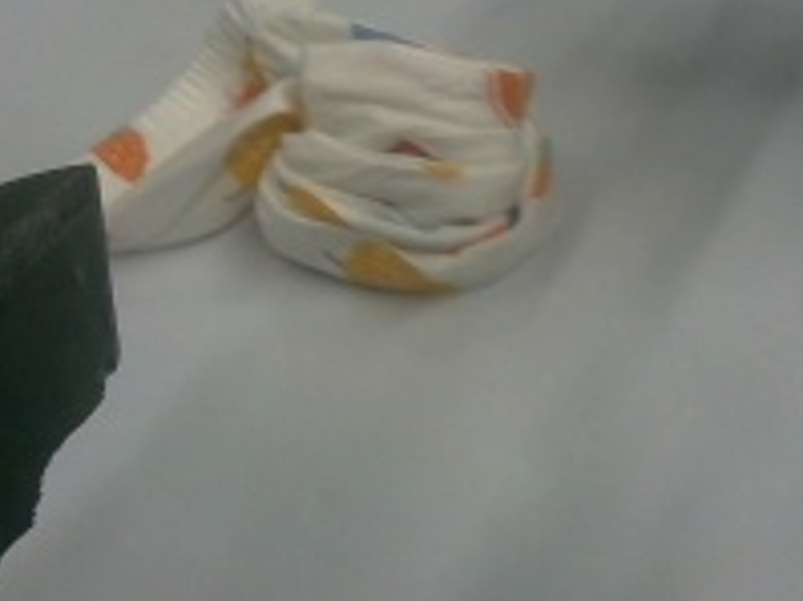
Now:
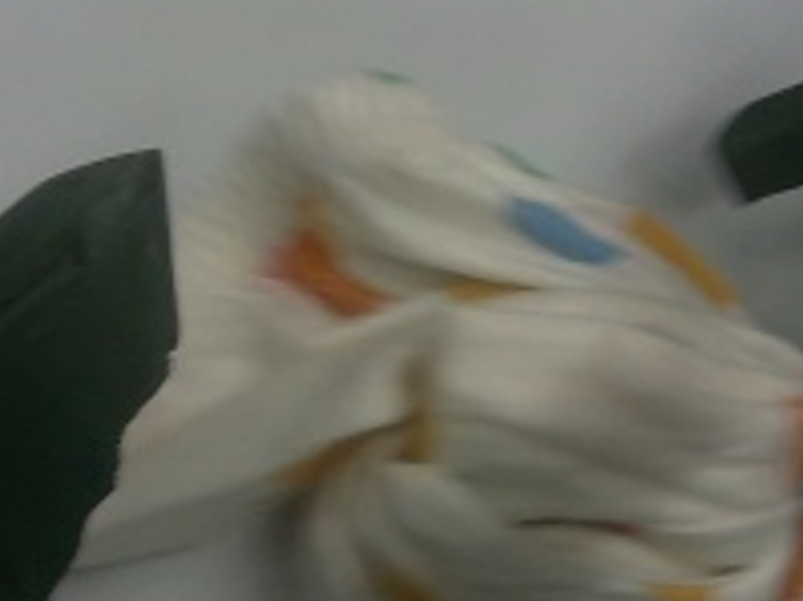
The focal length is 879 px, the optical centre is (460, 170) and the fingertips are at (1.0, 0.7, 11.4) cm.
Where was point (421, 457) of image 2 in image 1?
[303, 128]
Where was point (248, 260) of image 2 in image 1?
[216, 104]
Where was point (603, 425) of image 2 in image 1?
[382, 83]
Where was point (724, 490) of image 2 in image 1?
[456, 113]
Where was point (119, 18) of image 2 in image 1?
out of view
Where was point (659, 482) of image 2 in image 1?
[418, 111]
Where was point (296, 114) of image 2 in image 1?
[234, 5]
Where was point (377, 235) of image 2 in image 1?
[284, 61]
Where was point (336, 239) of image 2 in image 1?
[264, 72]
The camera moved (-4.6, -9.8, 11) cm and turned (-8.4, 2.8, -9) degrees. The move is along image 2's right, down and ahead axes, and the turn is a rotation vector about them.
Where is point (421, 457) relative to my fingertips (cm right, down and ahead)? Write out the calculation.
In image 1: (303, 128)
Lens distortion: small
With the camera's turn undone = (303, 128) rotated by (8.4, -2.8, 9) degrees = (274, -32)
Parallax in y = -32 − 457 = -489 px
Pixels from centre = -32 − 170 = -202 px
Depth = (focal length × move down − pixels from centre × move ahead) / parallax = (879 × (-9.8) − (-202) × 11) / (-489) = (-8614.2 − (-2222)) / (-489) = -6392.2 / (-489) = 13.1 cm
Right of the camera = (x − centre x) × depth / focal length = (421 − 460) × 13.1 / 879 = -0.6 cm
Down from the camera = (y − centre y) × depth / focal length = (457 − 170) × 13.1 / 879 = 4.3 cm
From the fingertips = (right, down, depth) − fingertips = (-0.6, 4.3, 13.1) − (1.0, 0.7, 11.4) = (-1.6, 3.6, 1.7) cm
Would closing now pinch that exact spot? no
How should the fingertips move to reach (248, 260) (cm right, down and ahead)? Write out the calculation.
In image 1: (216, 104)
Lens distortion: small
With the camera's turn undone = (216, 104) rotated by (8.4, -2.8, 9) degrees = (187, -72)
Parallax in y = -72 − 260 = -332 px
Pixels from centre = -72 − 170 = -242 px
Depth = (focal length × move down − pixels from centre × move ahead) / parallax = (879 × (-9.8) − (-242) × 11) / (-332) = (-8614.2 − (-2662)) / (-332) = -5952.2 / (-332) = 17.9 cm
Right of the camera = (x − centre x) × depth / focal length = (248 − 460) × 17.9 / 879 = -4.3 cm
Down from the camera = (y − centre y) × depth / focal length = (260 − 170) × 17.9 / 879 = 1.8 cm
From the fingertips = (right, down, depth) − fingertips = (-4.3, 1.8, 17.9) − (1.0, 0.7, 11.4) = (-5.3, 1.1, 6.5) cm
Would closing now pinch that exact spot? no
